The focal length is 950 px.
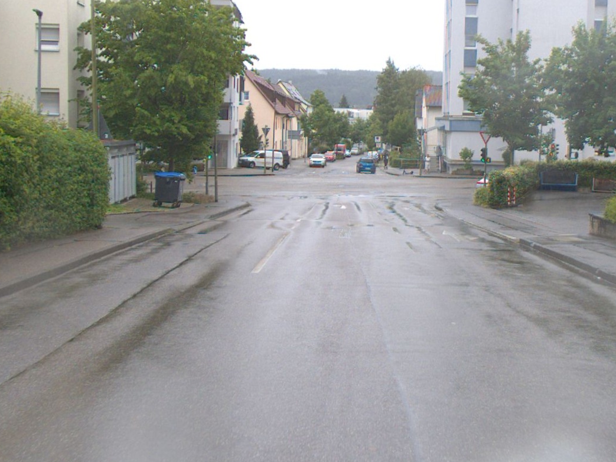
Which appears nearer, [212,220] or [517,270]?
[517,270]

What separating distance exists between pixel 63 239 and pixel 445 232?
10.4 meters

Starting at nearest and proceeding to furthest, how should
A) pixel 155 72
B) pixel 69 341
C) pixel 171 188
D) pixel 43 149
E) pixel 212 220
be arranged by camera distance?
1. pixel 69 341
2. pixel 43 149
3. pixel 212 220
4. pixel 171 188
5. pixel 155 72

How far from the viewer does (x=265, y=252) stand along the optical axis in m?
18.3

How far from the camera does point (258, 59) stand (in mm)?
44418

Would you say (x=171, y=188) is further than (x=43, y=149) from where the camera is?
Yes

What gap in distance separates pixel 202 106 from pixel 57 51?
22.2 feet

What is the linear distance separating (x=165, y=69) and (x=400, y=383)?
36.7 meters

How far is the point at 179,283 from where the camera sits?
44.0 feet

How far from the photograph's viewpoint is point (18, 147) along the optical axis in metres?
16.7

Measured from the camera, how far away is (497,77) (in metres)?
52.0

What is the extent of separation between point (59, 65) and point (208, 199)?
881 cm

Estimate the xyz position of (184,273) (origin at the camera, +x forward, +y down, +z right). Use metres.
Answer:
(14.71, 0.61, -1.86)

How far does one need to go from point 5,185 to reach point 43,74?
27.4 meters

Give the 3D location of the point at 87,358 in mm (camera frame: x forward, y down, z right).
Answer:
(8150, 1000, -1823)

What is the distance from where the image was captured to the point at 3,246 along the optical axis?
1714 centimetres

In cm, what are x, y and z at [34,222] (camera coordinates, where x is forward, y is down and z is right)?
(1784, -16, -497)

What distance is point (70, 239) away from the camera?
65.8 ft

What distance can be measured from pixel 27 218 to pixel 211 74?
81.7 ft

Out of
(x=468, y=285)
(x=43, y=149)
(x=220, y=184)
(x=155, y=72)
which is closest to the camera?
(x=468, y=285)

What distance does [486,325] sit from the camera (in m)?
10.1

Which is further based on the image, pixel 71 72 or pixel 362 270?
pixel 71 72

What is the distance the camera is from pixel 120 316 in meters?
10.4
